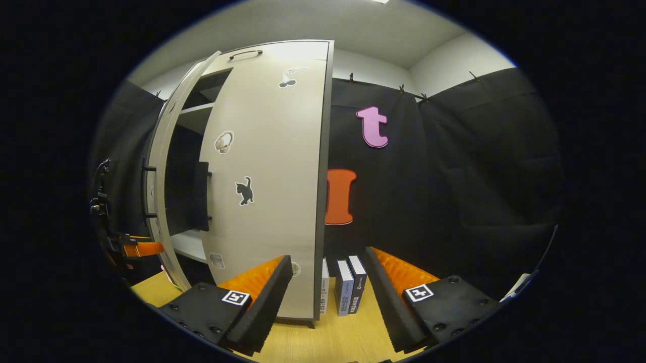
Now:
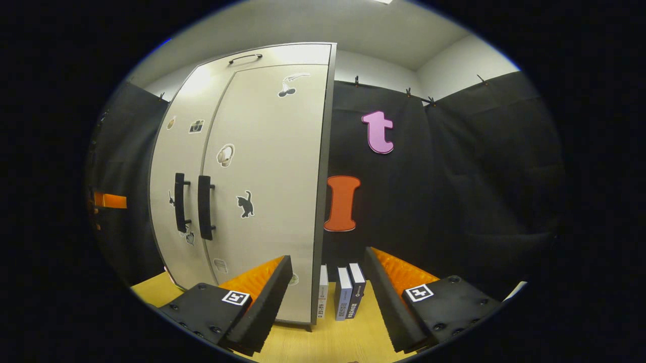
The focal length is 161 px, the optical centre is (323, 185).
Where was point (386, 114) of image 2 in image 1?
[380, 110]
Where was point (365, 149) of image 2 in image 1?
[360, 144]
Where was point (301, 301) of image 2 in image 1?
[303, 296]
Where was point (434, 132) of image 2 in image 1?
[428, 127]
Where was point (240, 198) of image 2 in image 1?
[239, 185]
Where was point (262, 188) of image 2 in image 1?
[261, 176]
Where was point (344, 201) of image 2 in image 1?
[341, 194]
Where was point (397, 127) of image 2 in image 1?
[391, 122]
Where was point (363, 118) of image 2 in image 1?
[358, 113]
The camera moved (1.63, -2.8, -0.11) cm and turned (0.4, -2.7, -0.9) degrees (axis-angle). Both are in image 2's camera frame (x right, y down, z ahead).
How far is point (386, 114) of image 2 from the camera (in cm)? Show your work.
Match in image 1: (380, 110)
Lens distortion: too large to triangulate
Estimated depth ≈ 81.0 cm
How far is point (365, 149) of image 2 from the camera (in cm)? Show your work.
Match in image 1: (360, 144)
Lens distortion: too large to triangulate
Estimated depth ≈ 79.6 cm
